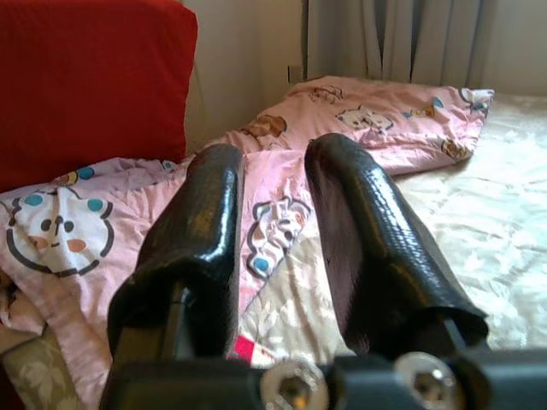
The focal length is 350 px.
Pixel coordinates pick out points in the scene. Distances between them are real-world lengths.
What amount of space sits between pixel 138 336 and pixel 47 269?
0.595 m

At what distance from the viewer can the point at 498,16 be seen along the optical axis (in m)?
1.169

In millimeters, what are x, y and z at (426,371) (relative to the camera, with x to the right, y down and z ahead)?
(27, 30, 59)

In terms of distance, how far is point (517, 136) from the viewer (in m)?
0.979

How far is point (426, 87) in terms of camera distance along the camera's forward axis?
47.82 inches

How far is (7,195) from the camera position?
0.705 metres

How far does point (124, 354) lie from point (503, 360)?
68 mm

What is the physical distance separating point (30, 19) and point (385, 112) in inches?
37.75

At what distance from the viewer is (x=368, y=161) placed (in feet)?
0.252

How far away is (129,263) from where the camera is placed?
0.594m

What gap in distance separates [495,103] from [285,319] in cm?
112.7

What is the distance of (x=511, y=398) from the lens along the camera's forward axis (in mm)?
53

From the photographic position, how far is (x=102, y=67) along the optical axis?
72.2 cm

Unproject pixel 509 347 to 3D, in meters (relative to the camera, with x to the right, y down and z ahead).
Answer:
(0.333, 0.201, 0.469)

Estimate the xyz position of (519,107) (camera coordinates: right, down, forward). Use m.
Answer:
(0.841, -0.321, 1.138)

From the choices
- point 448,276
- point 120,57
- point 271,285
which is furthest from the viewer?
point 120,57

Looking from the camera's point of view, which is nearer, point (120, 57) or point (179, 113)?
point (120, 57)

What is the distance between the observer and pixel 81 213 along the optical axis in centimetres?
62.1

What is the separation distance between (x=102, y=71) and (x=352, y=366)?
82.2 centimetres

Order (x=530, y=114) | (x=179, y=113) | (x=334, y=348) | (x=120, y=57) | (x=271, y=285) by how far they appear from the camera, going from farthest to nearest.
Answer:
1. (x=530, y=114)
2. (x=179, y=113)
3. (x=120, y=57)
4. (x=271, y=285)
5. (x=334, y=348)

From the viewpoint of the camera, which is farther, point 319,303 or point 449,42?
point 449,42

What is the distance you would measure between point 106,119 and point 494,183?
3.033 feet

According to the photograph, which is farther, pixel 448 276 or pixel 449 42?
pixel 449 42
